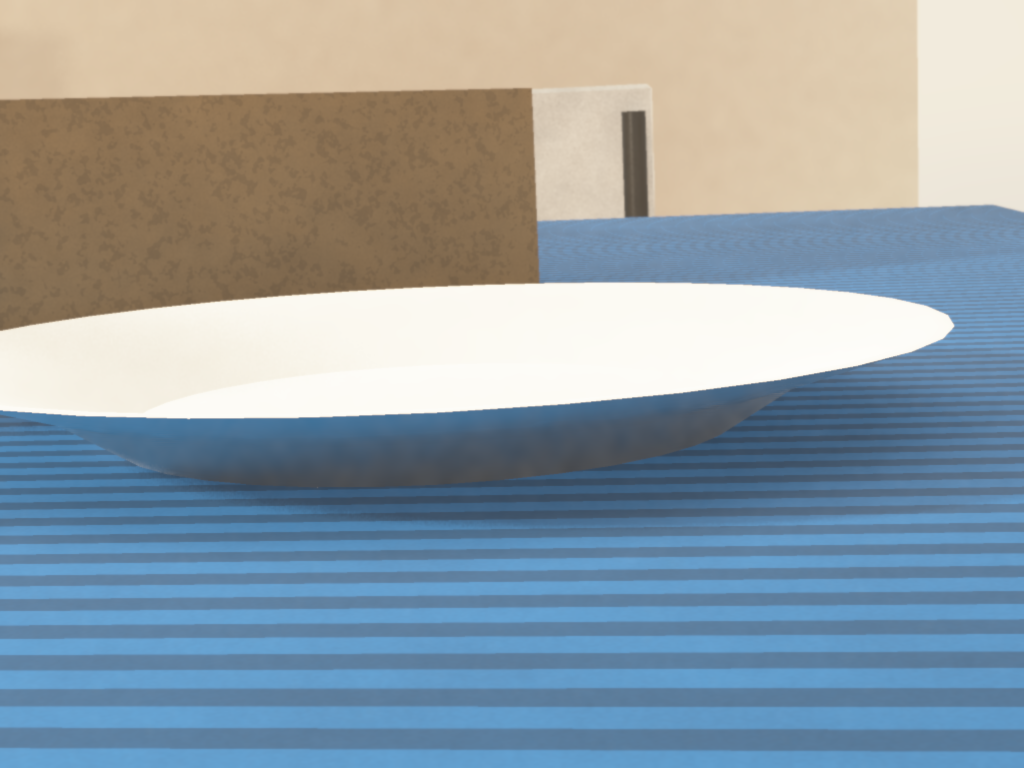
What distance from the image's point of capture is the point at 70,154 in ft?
1.689

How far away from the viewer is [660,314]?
0.391 m

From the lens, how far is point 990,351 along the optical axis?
400 mm

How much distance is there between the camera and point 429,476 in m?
0.266

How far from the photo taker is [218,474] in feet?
0.902

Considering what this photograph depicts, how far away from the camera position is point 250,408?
333mm

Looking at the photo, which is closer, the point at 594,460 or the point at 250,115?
the point at 594,460

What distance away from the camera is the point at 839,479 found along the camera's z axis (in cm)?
26.1

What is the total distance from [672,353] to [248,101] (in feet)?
0.761

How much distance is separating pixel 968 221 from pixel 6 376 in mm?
720

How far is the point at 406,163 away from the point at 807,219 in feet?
1.676

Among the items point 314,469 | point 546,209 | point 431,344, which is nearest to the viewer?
point 314,469

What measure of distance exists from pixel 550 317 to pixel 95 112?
195 mm

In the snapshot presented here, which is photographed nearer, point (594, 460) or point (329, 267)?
point (594, 460)

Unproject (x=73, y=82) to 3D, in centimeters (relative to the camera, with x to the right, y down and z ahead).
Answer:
(-107.9, -74.2, 402.4)

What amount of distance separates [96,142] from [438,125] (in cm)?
12.3

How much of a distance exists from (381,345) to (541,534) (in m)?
0.170

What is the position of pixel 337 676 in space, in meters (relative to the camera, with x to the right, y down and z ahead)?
(-0.019, 0.031, 0.173)

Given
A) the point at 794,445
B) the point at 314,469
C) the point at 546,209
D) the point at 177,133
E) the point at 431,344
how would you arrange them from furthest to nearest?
the point at 546,209 > the point at 177,133 > the point at 431,344 > the point at 794,445 > the point at 314,469

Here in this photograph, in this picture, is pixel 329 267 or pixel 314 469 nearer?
pixel 314 469

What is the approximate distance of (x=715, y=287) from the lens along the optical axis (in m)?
0.398

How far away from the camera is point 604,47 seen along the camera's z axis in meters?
4.965

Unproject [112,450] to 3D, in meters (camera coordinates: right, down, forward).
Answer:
(-0.070, 0.012, 0.288)
